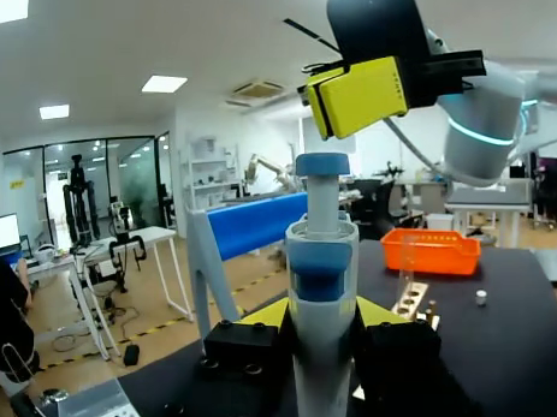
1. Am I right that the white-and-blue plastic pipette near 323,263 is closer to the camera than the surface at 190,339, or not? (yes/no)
Yes
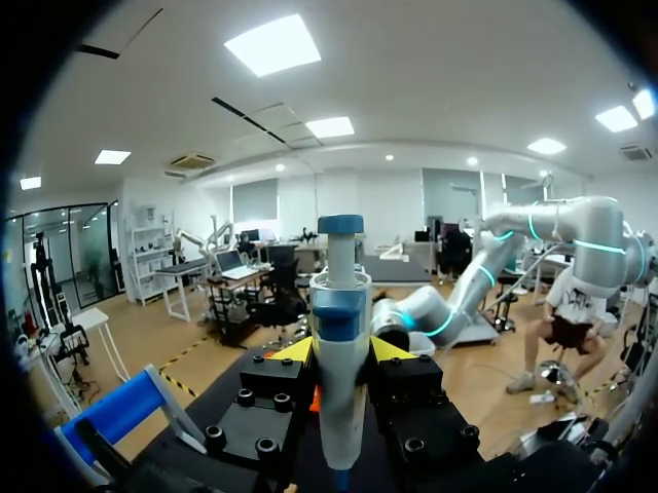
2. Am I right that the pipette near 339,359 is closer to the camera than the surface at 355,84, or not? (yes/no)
Yes
